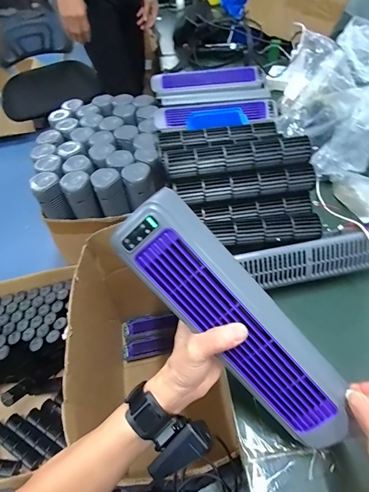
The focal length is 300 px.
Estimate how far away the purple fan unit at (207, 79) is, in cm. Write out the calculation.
Opposite edges: (151, 85), (262, 75)
Real size: about 30.3 cm
Apparent size = sqrt((262 - 151)^2 + (85 - 75)^2) = 111 px
Depth = focal length * real size / apparent size = 300 * 30.3 / 111 = 81.9 cm
